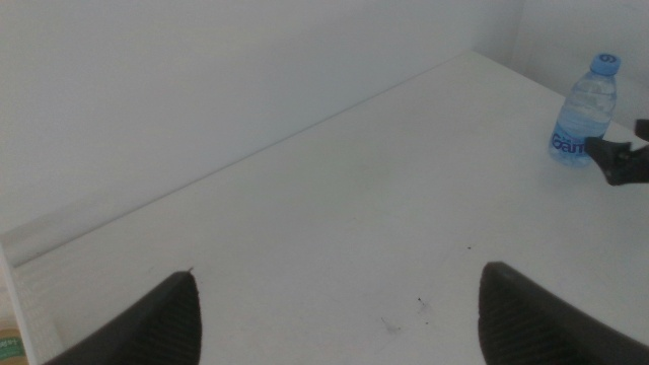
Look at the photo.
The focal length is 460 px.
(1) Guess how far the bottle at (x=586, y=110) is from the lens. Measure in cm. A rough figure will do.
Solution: 59
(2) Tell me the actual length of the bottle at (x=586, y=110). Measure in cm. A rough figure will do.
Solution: 16
